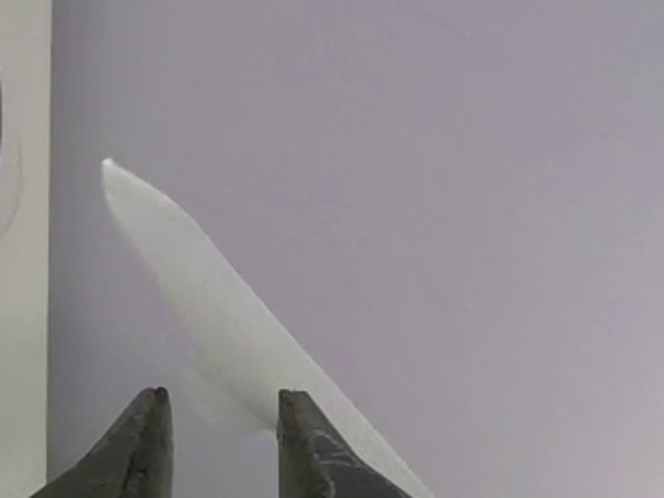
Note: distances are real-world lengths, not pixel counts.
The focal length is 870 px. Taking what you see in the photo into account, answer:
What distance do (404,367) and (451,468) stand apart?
10.7cm

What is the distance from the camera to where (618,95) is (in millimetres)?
841

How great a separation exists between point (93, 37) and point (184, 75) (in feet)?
0.34

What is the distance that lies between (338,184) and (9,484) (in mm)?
414

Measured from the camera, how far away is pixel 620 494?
835 millimetres

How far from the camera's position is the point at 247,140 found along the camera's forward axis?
0.86 metres

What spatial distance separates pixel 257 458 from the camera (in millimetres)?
849

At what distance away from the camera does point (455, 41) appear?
0.85 m

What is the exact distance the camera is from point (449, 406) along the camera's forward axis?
846mm

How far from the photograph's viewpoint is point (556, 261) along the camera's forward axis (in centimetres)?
84.3

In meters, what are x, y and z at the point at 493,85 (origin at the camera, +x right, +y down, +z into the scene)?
(0.148, -0.152, 0.848)

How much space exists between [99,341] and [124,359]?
3.1 centimetres

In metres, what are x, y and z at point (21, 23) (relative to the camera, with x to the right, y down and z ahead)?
(-0.272, -0.197, 0.742)

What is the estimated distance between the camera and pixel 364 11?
85.6 centimetres

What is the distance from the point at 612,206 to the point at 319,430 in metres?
0.77

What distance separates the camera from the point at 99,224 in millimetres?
864

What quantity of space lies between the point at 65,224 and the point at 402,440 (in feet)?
1.32

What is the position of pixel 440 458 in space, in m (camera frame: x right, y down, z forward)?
(0.103, 0.204, 0.845)
